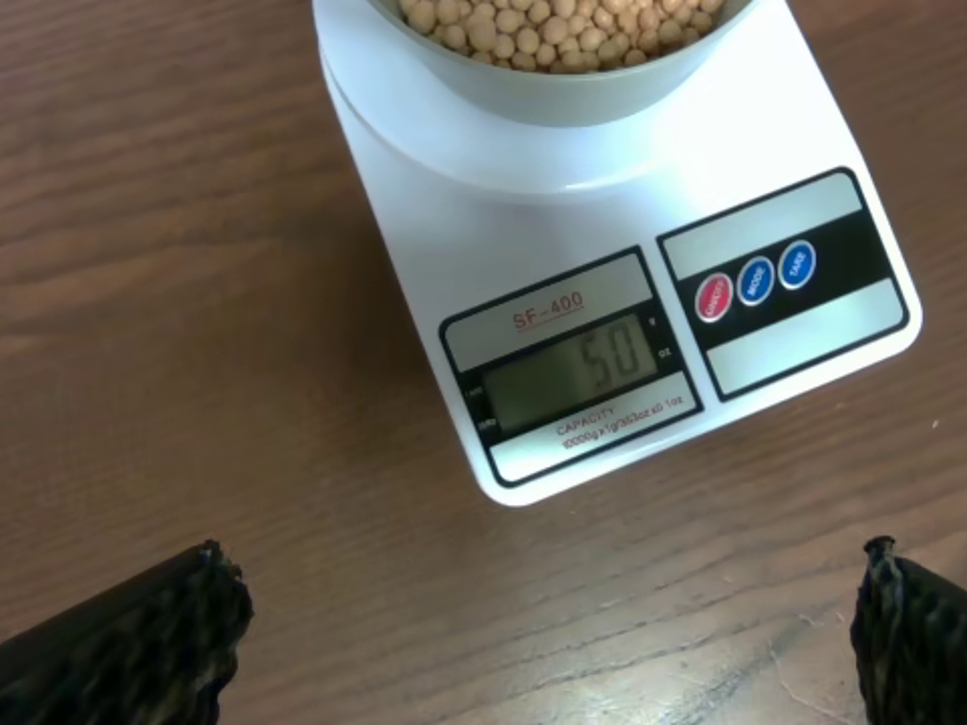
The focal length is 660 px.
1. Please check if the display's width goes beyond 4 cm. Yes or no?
no
